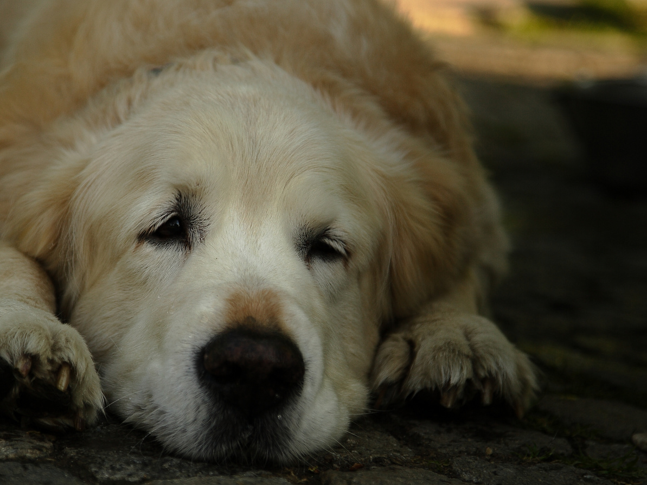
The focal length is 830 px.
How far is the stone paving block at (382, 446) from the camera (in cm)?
252.3
